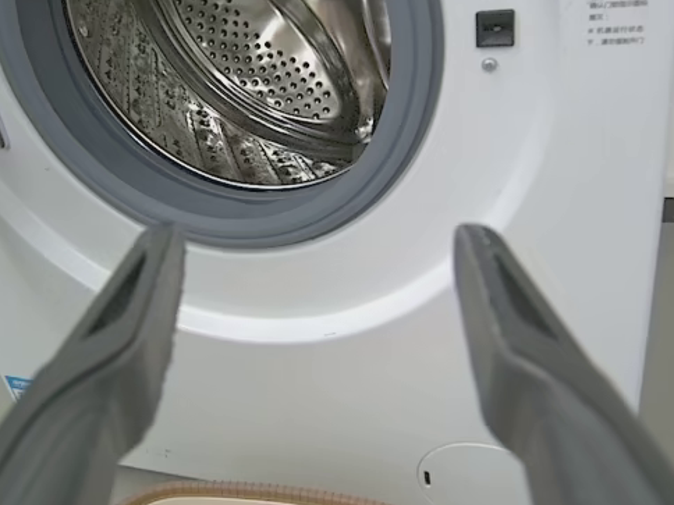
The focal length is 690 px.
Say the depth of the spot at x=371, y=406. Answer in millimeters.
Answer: ~595 mm
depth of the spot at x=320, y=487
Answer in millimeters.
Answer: ~676 mm
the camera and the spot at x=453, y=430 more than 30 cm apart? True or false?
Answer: true
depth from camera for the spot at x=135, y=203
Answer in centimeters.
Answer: ~57.0 cm
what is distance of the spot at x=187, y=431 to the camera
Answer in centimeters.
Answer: ~68.6 cm
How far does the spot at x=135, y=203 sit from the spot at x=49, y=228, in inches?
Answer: ~3.8 in
